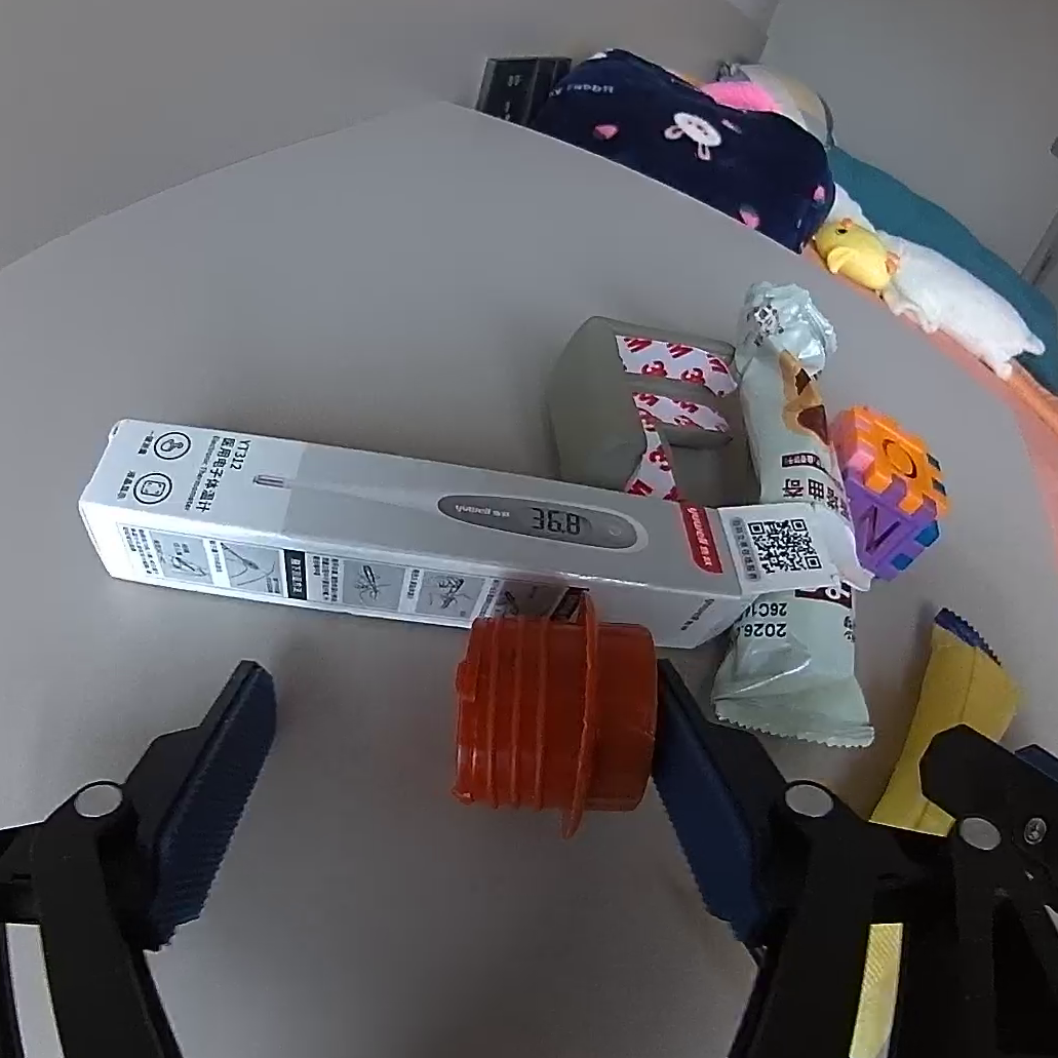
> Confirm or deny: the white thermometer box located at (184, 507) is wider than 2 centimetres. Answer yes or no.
yes
